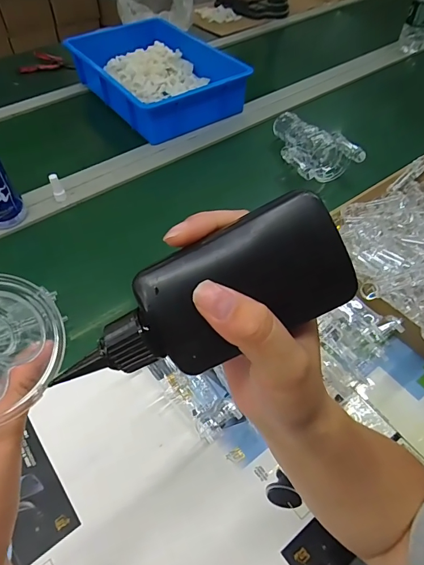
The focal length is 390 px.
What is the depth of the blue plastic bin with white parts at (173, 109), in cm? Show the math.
Endpoints: (72, 38), (225, 119)
Actual span ≈ 40.8 cm
Span in pixels = sqrt((225 - 72)^2 + (119 - 38)^2) = 173 px
Distance from the camera = focal length * actual span / span in pixels = 390 * 40.8 / 173 = 92.0 cm
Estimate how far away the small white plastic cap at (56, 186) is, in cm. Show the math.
Endpoints: (53, 173), (62, 202)
Actual span ≈ 5.3 cm
Span in pixels = sqrt((62 - 53)^2 + (202 - 173)^2) = 30 px
Distance from the camera = focal length * actual span / span in pixels = 390 * 5.3 / 30 = 68.9 cm
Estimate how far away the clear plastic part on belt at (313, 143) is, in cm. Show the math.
Endpoints: (273, 123), (363, 161)
Actual span ≈ 19.4 cm
Span in pixels = sqrt((363 - 273)^2 + (161 - 123)^2) = 98 px
Distance from the camera = focal length * actual span / span in pixels = 390 * 19.4 / 98 = 77.2 cm
